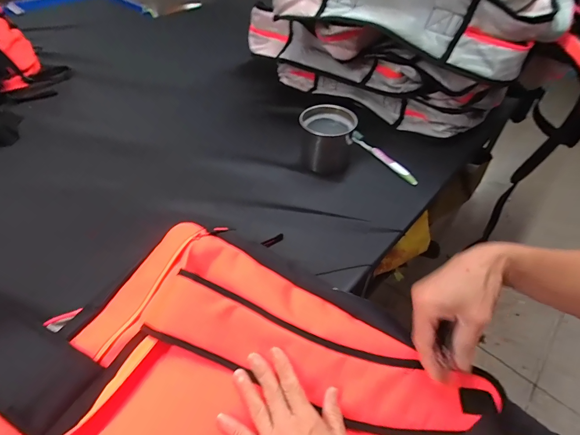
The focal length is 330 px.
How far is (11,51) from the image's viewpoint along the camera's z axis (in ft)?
2.613

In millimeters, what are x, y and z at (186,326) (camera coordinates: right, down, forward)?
(-119, 125, 382)

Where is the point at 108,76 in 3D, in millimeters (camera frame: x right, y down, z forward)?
(-491, -382, 900)

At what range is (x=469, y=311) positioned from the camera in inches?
12.92

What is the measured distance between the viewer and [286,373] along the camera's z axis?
0.365m

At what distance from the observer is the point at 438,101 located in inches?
28.42

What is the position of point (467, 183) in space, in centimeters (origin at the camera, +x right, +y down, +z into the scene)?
(55.6, -10.5, 103.8)

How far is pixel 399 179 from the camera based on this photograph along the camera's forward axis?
638mm

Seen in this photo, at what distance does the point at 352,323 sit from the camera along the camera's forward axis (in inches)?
16.29

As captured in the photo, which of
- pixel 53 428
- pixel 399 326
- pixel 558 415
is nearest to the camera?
pixel 53 428

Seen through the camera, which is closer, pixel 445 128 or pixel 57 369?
pixel 57 369

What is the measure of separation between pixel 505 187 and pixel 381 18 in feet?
5.094

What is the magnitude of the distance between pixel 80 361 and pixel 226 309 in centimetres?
16.9

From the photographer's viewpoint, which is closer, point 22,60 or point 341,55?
point 341,55

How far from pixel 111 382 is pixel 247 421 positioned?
15.1cm

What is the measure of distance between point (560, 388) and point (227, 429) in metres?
1.201

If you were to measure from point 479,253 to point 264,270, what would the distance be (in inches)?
10.20

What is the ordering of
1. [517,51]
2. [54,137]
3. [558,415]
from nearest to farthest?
[517,51]
[54,137]
[558,415]

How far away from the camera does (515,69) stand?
1.776ft

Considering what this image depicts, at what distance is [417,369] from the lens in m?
0.374

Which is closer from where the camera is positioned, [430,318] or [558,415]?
[430,318]

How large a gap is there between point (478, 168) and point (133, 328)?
3.403 feet

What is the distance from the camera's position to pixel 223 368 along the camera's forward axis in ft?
1.244
